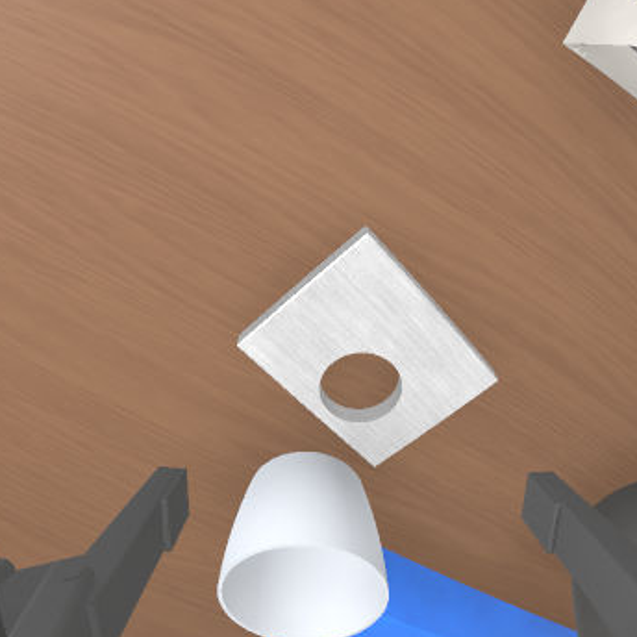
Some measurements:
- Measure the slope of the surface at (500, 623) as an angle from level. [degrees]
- approx. 90 deg
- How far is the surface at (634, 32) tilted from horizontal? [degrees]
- approx. 90 deg
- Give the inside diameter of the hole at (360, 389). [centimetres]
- approx. 3.0 cm
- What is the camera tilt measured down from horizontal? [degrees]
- approx. 64 deg
